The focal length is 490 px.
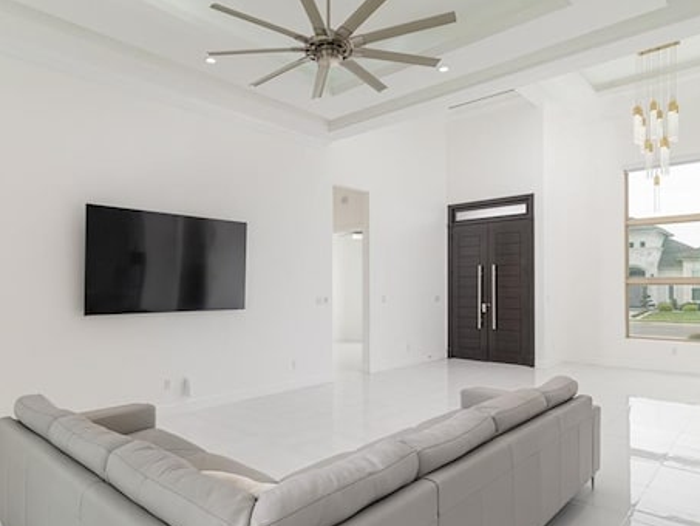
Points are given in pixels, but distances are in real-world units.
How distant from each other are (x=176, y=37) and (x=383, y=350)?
16.2 ft

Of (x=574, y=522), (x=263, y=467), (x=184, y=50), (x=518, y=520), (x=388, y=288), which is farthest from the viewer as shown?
(x=388, y=288)

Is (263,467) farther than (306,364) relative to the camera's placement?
No

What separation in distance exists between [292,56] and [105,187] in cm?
204

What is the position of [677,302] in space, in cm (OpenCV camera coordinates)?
(468, 58, 738)

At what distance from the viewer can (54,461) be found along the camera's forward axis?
1.75 metres

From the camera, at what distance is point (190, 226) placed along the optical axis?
4.80m

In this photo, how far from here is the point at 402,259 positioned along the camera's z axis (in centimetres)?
774

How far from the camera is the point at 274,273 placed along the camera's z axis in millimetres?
5774

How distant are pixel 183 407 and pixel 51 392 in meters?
1.25

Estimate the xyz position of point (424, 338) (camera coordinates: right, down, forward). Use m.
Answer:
(1.19, 1.23, 8.12)

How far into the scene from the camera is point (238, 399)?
17.4ft

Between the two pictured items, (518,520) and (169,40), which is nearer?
(518,520)

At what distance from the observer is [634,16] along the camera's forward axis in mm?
3789

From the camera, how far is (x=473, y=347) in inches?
332

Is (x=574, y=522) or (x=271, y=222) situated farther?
(x=271, y=222)

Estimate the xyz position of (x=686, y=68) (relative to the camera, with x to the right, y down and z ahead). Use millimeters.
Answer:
(4379, -2523, 6831)

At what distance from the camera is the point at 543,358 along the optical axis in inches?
302

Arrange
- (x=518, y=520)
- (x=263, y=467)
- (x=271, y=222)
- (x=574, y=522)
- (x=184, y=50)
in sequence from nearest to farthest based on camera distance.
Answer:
(x=518, y=520)
(x=574, y=522)
(x=263, y=467)
(x=184, y=50)
(x=271, y=222)

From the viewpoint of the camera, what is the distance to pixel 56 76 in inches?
158

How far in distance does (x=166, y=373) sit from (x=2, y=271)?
1706 millimetres

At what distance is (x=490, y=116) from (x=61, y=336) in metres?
7.06

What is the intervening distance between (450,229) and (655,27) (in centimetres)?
511
